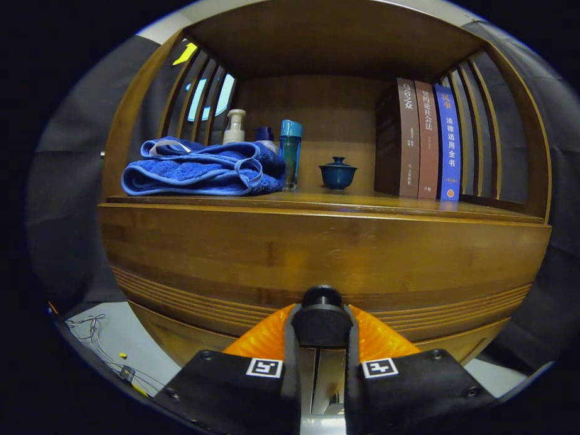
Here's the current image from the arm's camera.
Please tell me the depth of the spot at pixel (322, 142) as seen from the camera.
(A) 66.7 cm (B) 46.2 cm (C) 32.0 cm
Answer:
B
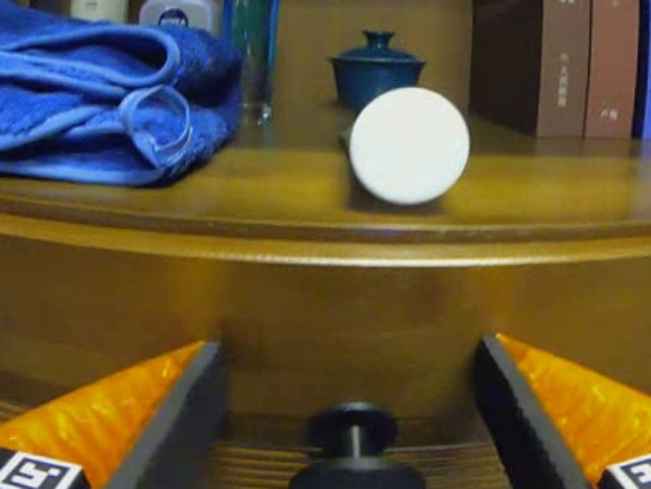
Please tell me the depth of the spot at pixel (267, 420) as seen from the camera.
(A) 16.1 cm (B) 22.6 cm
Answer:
A
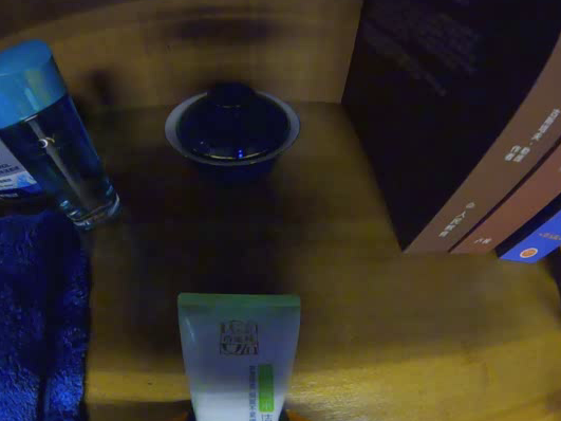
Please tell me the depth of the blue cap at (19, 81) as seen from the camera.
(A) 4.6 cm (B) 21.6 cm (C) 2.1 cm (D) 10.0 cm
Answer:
D
